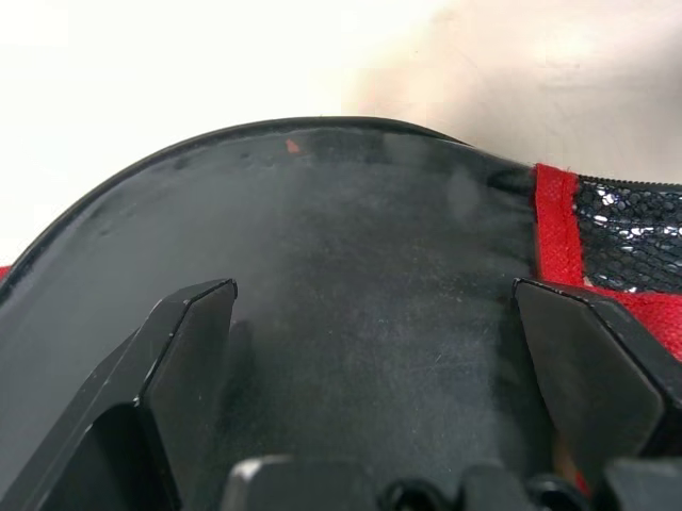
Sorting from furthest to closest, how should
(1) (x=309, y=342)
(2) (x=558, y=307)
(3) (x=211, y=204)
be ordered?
(3) (x=211, y=204) > (1) (x=309, y=342) > (2) (x=558, y=307)

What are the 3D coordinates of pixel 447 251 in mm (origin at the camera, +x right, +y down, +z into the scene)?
(30, -2, 119)

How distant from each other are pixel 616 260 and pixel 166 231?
13.3 cm

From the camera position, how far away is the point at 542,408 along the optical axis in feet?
0.30

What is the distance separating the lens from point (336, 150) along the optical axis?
14.7 centimetres

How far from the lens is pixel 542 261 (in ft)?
0.35

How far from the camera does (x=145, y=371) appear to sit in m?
0.06

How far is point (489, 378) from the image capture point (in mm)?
97

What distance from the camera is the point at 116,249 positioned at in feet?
0.46

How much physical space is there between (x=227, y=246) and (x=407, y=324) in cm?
6.2

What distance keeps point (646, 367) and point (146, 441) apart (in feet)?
0.24

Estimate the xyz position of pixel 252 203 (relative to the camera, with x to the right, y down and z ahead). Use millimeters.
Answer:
(-30, -18, 142)

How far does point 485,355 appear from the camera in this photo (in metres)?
0.10

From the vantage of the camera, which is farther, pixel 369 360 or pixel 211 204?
pixel 211 204

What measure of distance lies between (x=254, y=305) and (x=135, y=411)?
61 millimetres

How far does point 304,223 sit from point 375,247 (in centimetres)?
2.5

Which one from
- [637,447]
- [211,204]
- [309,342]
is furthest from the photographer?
[211,204]

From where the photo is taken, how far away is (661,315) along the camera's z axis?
3.74 inches

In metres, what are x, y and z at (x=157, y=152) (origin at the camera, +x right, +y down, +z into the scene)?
(-0.069, -0.040, 0.158)

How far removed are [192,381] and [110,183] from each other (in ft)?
0.36

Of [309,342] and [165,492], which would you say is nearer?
[165,492]

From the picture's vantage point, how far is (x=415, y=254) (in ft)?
0.39

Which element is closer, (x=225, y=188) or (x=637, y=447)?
(x=637, y=447)
